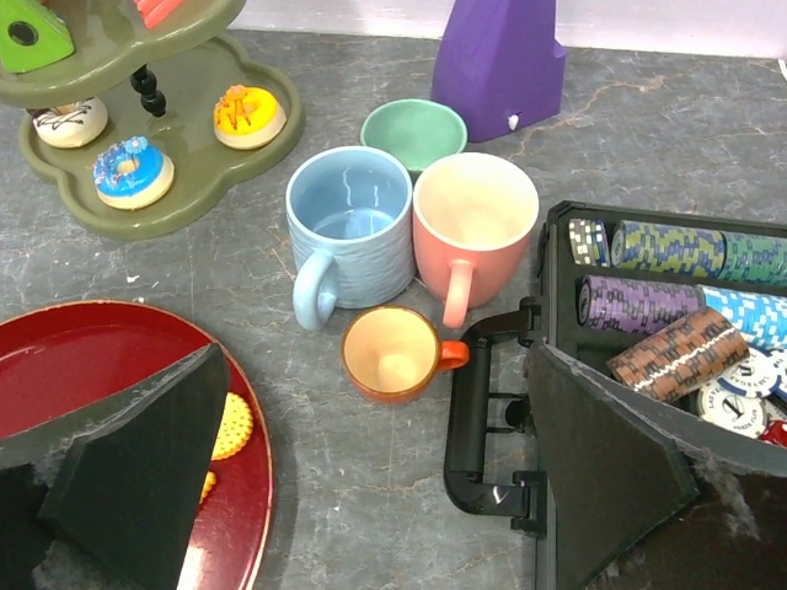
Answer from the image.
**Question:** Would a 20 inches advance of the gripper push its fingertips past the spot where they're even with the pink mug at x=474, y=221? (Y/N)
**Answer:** Y

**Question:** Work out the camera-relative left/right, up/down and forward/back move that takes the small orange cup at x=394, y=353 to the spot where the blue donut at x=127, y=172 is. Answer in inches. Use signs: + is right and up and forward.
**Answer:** -9.2, 5.8, 4.7

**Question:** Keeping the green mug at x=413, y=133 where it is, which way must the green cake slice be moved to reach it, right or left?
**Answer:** right

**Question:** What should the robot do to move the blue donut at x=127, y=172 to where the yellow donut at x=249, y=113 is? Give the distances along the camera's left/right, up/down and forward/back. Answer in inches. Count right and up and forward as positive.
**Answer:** 4.0, 2.4, 1.2

